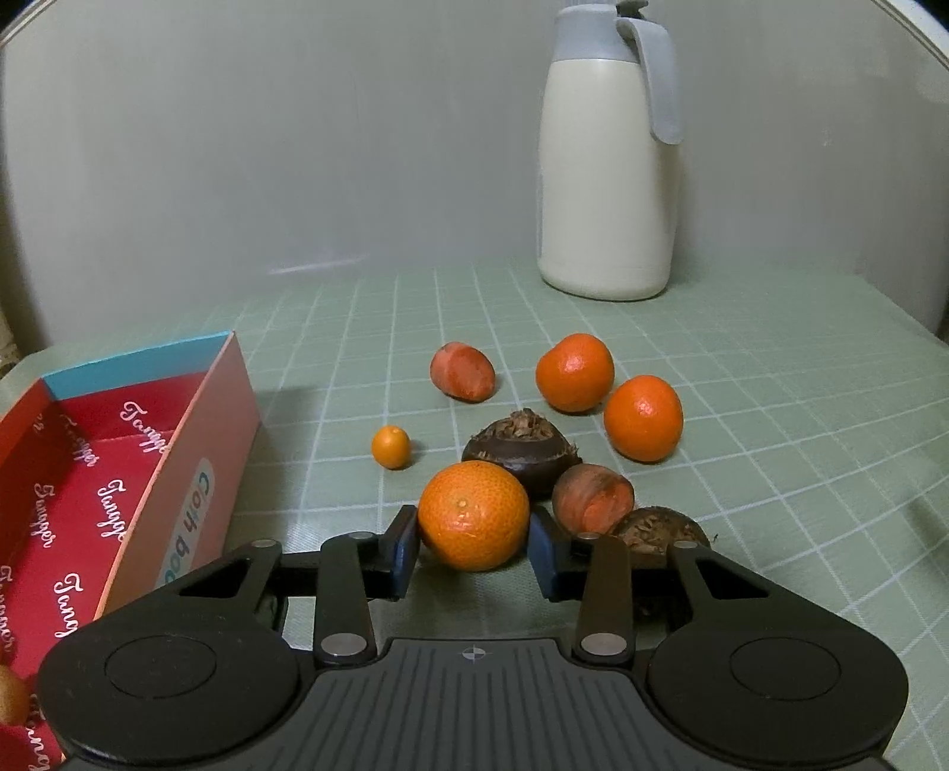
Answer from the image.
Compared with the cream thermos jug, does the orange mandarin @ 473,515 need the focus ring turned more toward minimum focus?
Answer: Yes
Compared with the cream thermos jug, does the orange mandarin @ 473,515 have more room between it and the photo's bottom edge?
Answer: No
